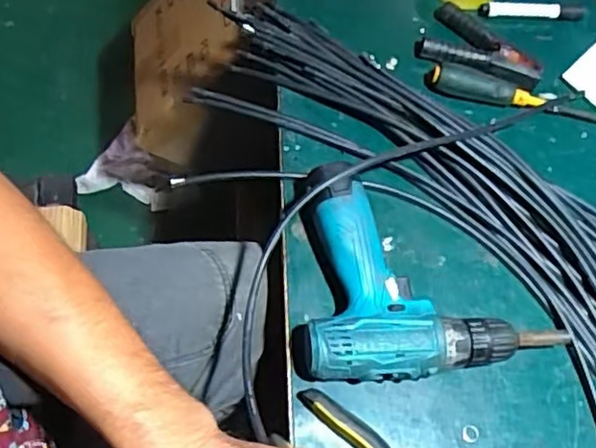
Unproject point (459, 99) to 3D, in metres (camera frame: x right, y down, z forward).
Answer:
(0.180, -0.139, 0.707)

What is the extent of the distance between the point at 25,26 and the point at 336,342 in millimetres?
1341

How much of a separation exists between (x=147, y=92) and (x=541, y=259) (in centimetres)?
67.5

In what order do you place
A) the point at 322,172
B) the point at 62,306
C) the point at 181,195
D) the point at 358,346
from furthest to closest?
the point at 181,195 > the point at 322,172 > the point at 358,346 > the point at 62,306

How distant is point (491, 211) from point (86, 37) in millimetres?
1227

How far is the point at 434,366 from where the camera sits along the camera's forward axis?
53.1 centimetres

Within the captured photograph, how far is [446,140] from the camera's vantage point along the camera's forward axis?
630 mm

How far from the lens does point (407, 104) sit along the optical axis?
665mm

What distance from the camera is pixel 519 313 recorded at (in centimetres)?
60.6

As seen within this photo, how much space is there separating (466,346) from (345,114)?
27.5 cm

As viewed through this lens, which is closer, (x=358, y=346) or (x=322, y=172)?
(x=358, y=346)

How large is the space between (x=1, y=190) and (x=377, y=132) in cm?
39.3

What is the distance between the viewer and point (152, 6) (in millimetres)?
1065

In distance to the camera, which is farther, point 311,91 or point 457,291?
point 311,91

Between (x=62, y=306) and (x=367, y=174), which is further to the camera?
(x=367, y=174)

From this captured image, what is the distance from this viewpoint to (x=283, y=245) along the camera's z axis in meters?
0.593

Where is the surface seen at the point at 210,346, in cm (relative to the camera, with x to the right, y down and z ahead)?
(-8.2, 11.5, 58.3)

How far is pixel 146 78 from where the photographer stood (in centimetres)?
103.8

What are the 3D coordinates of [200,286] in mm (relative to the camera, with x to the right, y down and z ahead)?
(-93, 59, 594)

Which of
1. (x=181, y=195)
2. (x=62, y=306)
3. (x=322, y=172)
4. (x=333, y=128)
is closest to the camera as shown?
(x=62, y=306)

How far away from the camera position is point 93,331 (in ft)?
1.256

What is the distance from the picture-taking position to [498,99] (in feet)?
2.294

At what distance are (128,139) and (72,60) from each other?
0.288m
